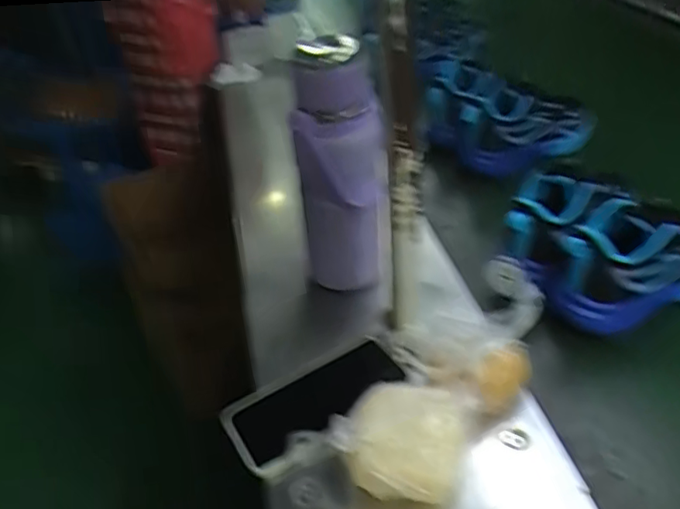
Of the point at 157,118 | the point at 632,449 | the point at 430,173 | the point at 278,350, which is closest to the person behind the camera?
the point at 632,449

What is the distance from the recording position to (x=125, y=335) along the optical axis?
46.64 inches

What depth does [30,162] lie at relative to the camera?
1.49 meters

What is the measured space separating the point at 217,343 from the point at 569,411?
2.619ft

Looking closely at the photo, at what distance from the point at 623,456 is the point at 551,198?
28.4 centimetres

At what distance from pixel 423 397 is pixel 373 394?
4.1 cm

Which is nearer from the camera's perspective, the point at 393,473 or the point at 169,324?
the point at 393,473

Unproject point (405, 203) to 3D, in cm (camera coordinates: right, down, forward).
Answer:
(5.3, -4.1, 47.0)

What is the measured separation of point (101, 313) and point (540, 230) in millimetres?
893

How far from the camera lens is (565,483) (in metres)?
0.45

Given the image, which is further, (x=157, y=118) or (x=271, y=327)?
(x=157, y=118)

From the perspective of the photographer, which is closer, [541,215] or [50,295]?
[541,215]

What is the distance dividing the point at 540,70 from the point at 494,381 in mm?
690

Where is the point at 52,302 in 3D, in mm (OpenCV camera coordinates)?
(-609, 102, 1237)

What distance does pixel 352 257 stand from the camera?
64.8 cm

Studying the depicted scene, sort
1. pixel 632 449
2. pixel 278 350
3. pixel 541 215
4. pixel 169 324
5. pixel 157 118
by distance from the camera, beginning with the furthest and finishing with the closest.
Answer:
pixel 157 118, pixel 169 324, pixel 278 350, pixel 541 215, pixel 632 449

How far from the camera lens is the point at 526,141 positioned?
0.85 meters

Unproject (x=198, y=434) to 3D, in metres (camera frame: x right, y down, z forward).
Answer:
(-0.328, 0.418, 1.359)

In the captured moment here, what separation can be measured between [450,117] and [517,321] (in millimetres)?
452

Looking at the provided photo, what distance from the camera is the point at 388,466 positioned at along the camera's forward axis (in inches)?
16.66

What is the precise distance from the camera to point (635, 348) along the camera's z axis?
61.7cm

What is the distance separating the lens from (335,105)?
531 millimetres

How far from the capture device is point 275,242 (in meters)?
0.80
